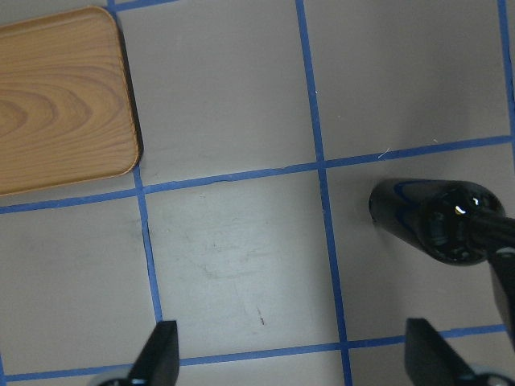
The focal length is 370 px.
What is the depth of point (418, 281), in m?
0.478
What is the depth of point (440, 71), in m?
0.461
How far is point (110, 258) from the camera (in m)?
0.502
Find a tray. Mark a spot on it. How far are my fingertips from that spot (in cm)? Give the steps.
Where the fingertips would meet: at (288, 327), depth ≈ 16.0 cm
Tray: at (68, 132), depth ≈ 49.3 cm
Ahead = object depth − fingertip depth = 49.3 − 16.0 = 33.3 cm
Right of the fingertips ≈ -26.7 cm
Down from the fingertips ≈ -13.8 cm
Total distance = √(ahead² + right² + down²) = √(33.3² + (-26.7)² + (-13.8)²) = 44.9 cm
